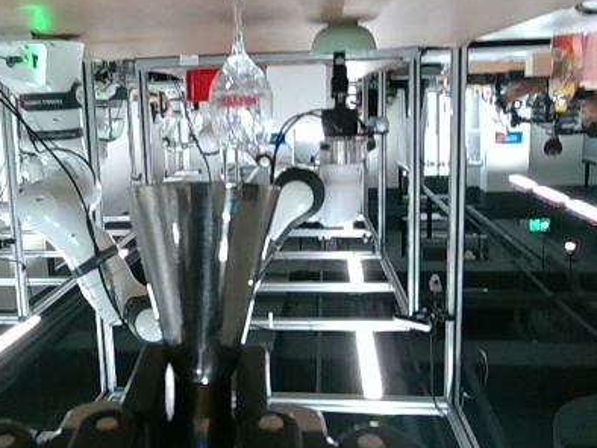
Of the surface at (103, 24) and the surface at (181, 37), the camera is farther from the surface at (181, 37).
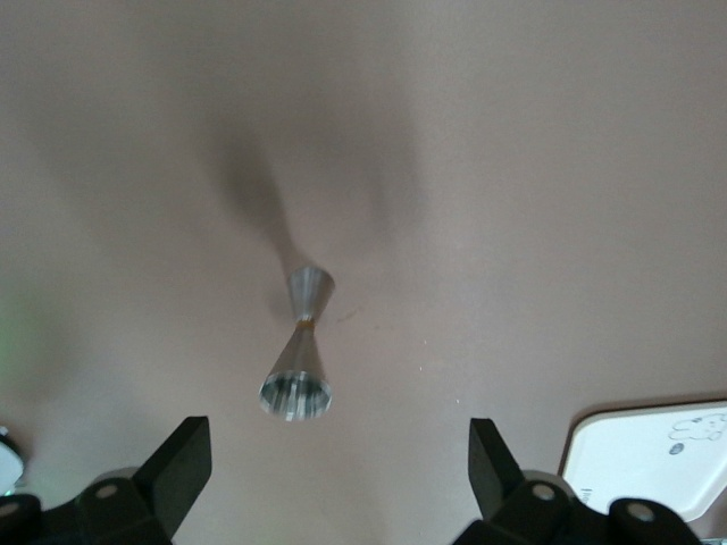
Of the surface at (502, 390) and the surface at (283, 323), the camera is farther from the surface at (502, 390).
